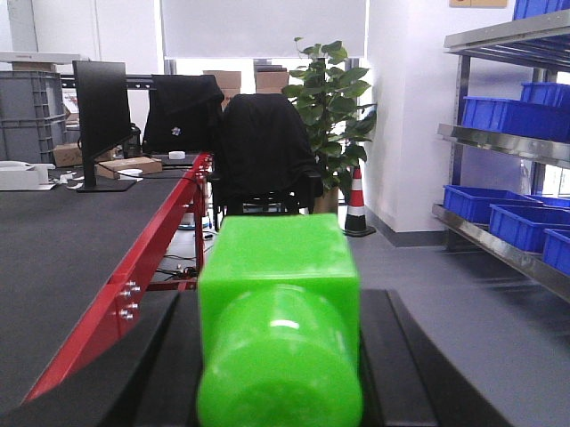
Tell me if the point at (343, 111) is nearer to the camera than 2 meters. no
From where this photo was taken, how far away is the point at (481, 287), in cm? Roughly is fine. 258 centimeters
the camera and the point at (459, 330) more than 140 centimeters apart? yes
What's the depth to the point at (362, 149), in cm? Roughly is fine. 333 centimeters
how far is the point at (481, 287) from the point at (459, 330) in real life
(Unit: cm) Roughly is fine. 53 centimeters
